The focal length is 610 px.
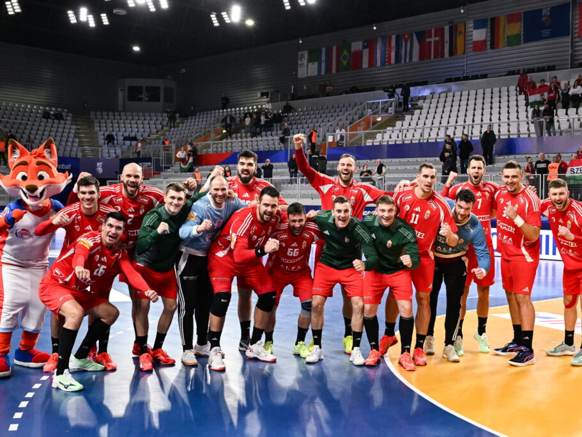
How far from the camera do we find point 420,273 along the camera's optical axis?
262 inches

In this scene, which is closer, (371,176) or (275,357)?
(275,357)

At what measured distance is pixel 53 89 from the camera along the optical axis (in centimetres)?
3960

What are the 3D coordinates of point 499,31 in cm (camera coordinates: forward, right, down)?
(2835, 963, -862)

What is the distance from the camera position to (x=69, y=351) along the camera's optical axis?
553 centimetres

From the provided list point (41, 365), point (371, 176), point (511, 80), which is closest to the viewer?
point (41, 365)

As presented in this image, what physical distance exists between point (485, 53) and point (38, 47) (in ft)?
88.9

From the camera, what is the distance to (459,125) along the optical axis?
864 inches

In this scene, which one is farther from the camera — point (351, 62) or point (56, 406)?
point (351, 62)

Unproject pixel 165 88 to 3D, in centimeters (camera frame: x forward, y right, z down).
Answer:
(4207, -858, -889)

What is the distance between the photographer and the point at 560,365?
6.65 meters

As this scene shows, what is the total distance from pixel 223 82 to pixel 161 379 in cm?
3585

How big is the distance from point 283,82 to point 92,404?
33114mm

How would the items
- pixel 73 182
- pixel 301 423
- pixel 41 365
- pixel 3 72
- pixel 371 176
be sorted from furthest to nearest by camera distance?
pixel 3 72 > pixel 73 182 > pixel 371 176 > pixel 41 365 > pixel 301 423

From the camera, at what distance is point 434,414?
196 inches

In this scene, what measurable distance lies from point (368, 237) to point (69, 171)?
29.8 metres

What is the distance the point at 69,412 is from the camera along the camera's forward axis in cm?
492

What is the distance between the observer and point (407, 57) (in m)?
31.4

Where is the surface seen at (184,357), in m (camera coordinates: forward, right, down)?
(6.40, -1.11, 1.45)

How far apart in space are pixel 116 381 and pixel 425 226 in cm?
352

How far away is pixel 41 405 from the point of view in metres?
5.06

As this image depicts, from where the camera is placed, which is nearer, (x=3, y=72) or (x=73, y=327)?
(x=73, y=327)

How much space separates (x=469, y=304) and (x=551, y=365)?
3566 millimetres
